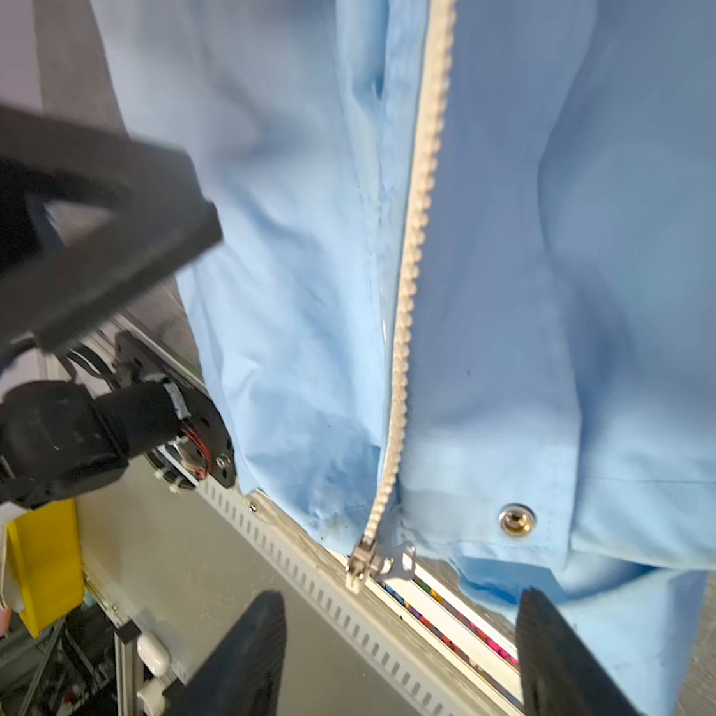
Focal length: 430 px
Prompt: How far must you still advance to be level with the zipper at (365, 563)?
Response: 2.6 cm

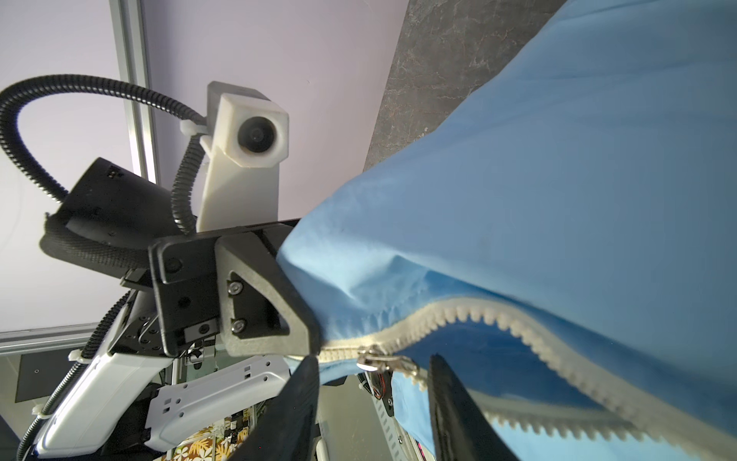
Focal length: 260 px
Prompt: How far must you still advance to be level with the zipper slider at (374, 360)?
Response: 0.5 cm

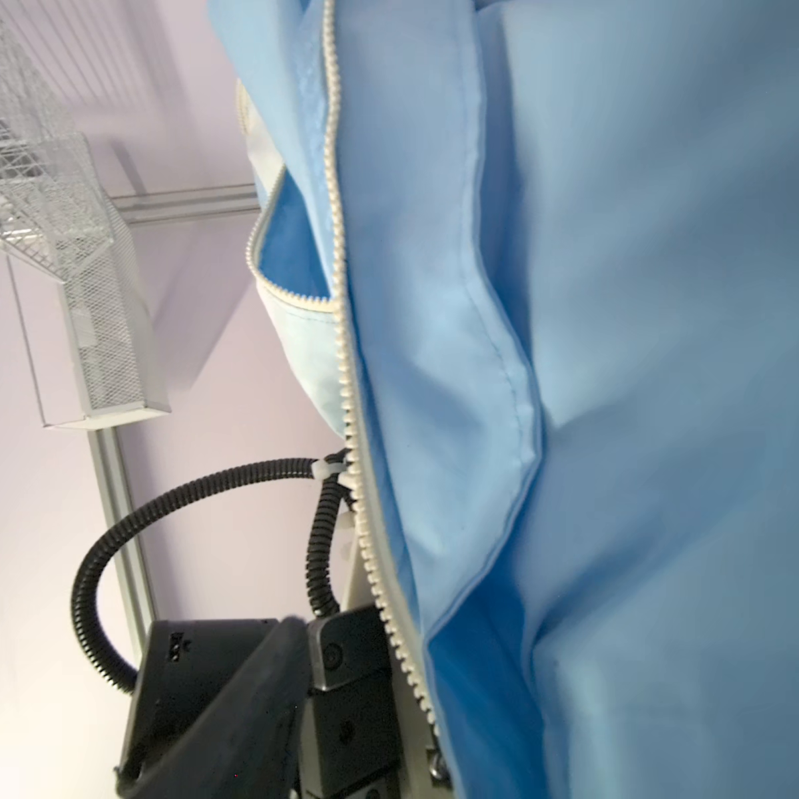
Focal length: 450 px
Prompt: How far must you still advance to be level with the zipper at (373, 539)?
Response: 1.7 cm

